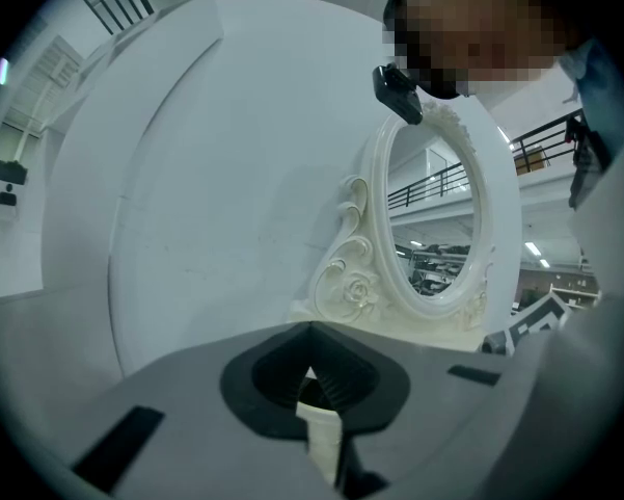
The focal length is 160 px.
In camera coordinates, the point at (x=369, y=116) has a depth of 13.8 in.
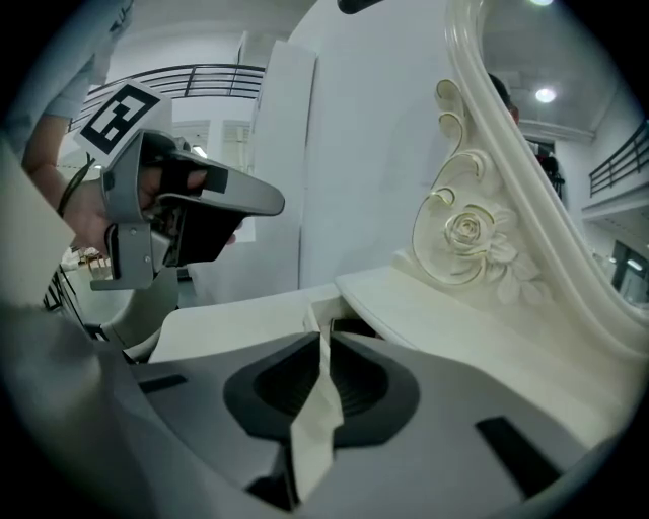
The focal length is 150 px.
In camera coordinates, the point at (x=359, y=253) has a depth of 16.7 in.
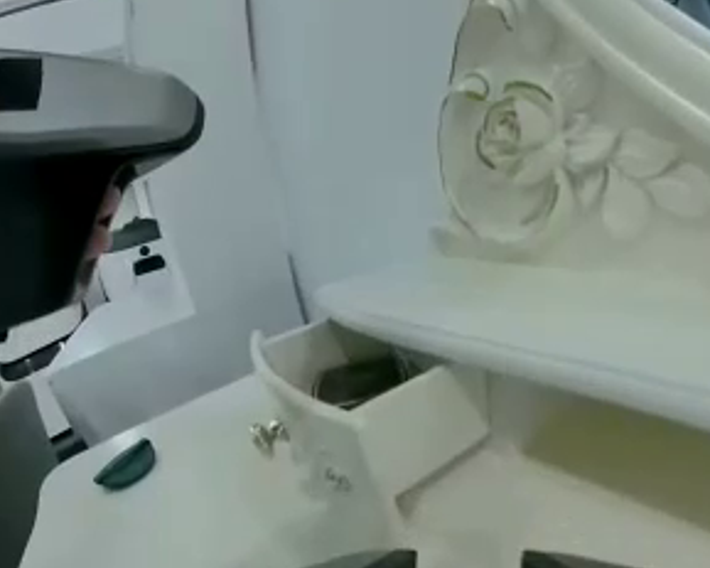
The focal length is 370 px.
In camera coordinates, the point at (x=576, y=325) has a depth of 5.4 in.
